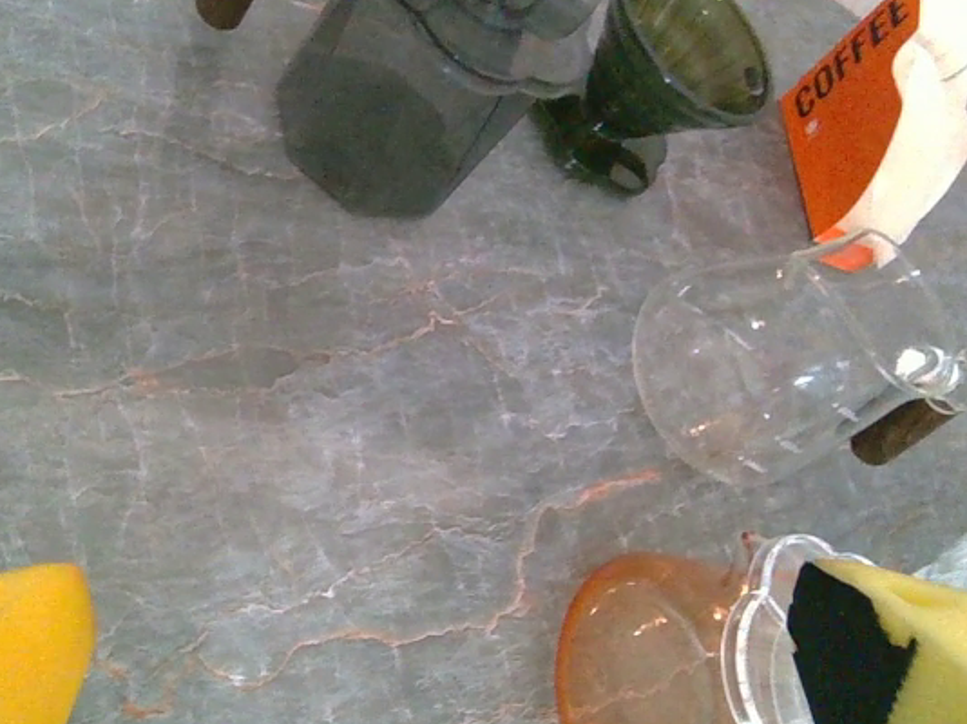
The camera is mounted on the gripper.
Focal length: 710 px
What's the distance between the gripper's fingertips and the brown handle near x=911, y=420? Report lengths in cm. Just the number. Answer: 34.7
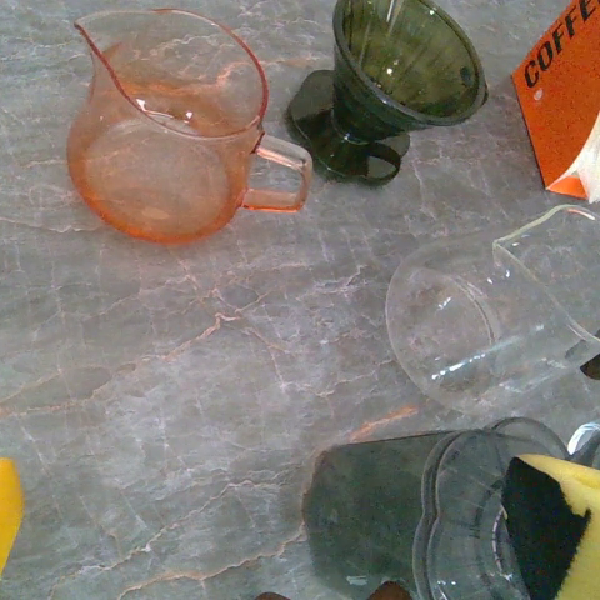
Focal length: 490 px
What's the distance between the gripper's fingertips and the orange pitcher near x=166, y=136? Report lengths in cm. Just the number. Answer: 18.1
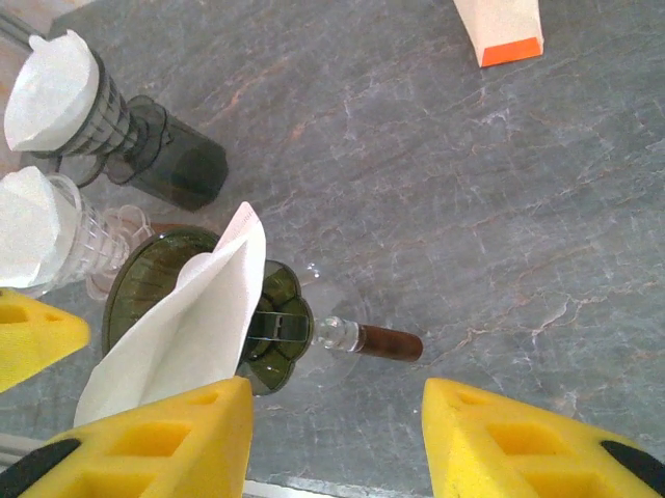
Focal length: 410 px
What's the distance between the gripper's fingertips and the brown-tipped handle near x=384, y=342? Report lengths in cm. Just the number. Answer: 19.9
